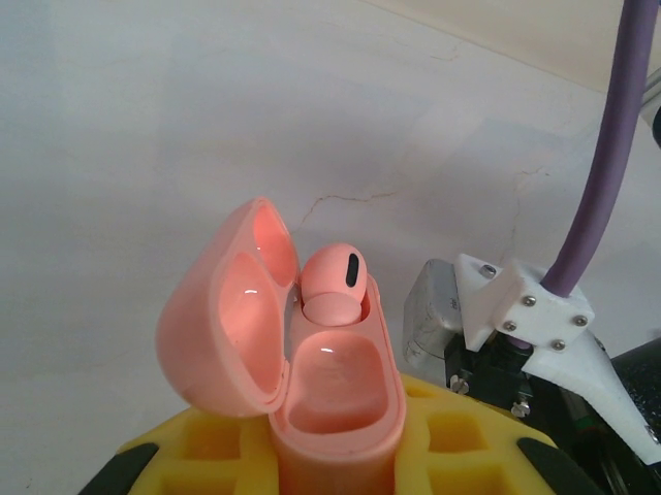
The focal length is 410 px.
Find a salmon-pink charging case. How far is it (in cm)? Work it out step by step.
Position in the image: (334, 402)
Endpoints: (196, 260), (393, 449)
Span in the image = √((393 − 196)² + (449 − 260)²) = 273 px
Real span ≈ 4.2 cm
Distance from the camera = focal length × real span ÷ span in the image = 410 × 4.2 ÷ 273 = 6.3 cm
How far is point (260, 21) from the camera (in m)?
0.35
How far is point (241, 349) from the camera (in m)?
0.06
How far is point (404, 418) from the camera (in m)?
0.06
